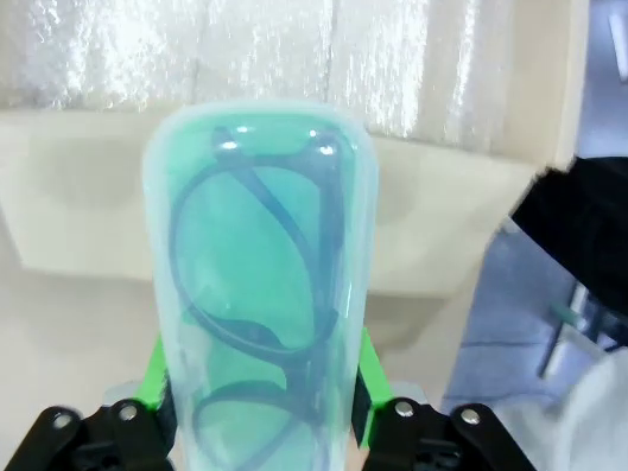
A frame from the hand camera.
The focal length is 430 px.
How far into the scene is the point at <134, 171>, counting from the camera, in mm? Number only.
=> 219
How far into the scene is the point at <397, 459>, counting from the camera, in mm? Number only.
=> 83
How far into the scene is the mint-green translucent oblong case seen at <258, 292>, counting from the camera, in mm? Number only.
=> 110
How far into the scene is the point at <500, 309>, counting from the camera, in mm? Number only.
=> 1534
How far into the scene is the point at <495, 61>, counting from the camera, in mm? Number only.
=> 296
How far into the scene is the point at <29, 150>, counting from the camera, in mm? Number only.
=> 196
